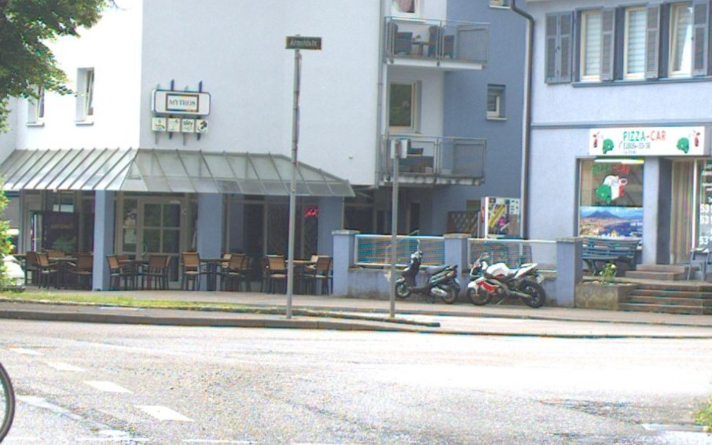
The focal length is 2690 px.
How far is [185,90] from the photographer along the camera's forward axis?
63546 mm

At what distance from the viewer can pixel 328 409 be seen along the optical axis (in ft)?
70.9

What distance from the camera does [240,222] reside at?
64.6m

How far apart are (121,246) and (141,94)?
3712 millimetres

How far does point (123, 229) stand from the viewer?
65205 millimetres

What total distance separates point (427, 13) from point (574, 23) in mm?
6804

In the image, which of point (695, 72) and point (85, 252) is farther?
point (85, 252)

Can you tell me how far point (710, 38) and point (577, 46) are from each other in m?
4.49

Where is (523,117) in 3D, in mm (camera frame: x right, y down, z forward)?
(4313, -2672, 69132)

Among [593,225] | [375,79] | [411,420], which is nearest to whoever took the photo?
[411,420]

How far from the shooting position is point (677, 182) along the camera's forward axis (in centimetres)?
5868

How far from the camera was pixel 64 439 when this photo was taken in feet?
57.8

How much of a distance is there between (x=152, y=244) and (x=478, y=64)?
10.4m

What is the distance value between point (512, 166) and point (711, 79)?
39.6 feet

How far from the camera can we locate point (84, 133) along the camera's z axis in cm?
6716

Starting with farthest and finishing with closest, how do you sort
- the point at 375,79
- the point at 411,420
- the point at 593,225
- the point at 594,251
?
the point at 375,79
the point at 593,225
the point at 594,251
the point at 411,420

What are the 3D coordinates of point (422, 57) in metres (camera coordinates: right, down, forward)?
(1.62, -4.00, 65.89)

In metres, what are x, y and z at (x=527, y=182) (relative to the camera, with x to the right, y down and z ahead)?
(4.41, -1.02, 69.28)

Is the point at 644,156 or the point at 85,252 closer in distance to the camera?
the point at 644,156

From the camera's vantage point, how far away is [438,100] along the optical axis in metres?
68.1

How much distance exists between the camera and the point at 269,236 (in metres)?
73.0

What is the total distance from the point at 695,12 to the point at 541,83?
11.1m
